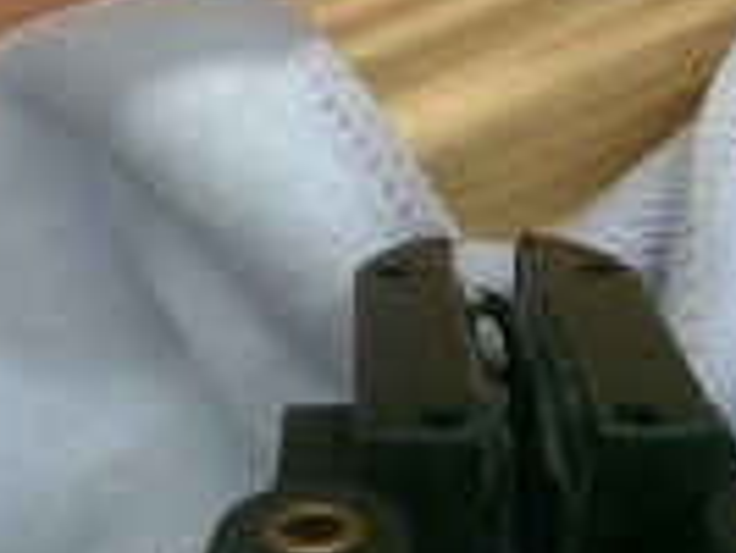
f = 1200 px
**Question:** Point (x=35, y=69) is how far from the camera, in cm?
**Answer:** 11.9

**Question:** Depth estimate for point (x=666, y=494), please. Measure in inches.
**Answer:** 3.2

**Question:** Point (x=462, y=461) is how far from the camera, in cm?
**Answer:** 8.2

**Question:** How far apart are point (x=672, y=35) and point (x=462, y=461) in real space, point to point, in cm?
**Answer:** 9.9

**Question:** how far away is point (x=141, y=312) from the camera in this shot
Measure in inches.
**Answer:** 4.9

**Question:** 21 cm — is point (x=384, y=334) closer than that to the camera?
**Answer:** Yes

